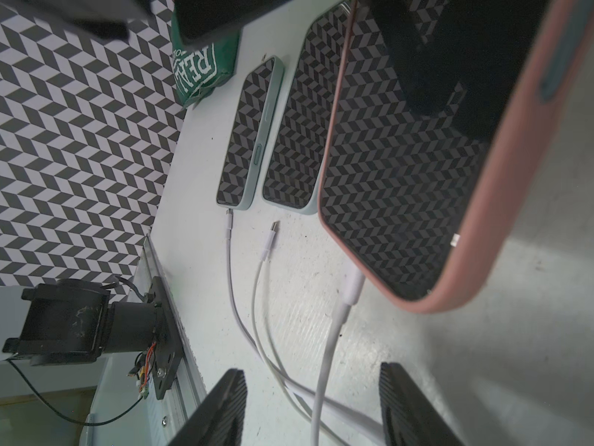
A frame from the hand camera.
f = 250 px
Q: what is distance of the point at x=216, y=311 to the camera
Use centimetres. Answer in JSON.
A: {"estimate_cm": 24}
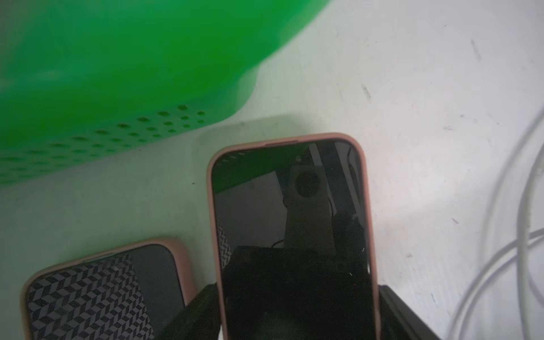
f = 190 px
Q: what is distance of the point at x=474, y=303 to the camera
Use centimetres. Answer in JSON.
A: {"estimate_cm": 13}
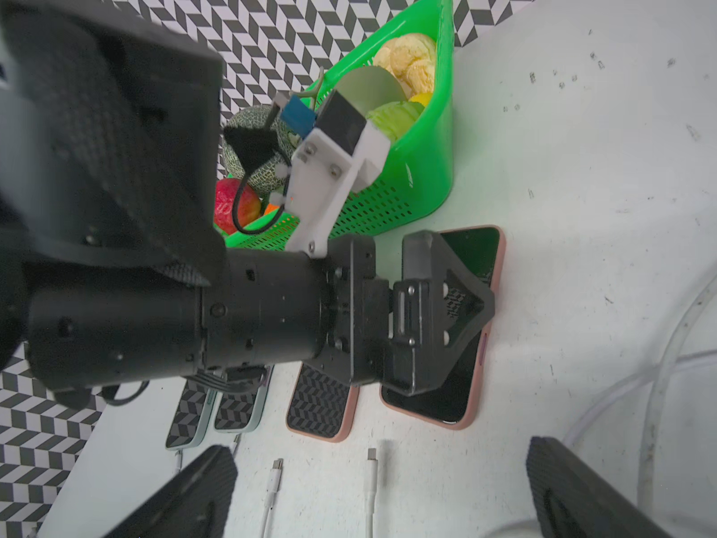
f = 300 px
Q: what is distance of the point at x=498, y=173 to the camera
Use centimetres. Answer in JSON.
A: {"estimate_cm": 27}
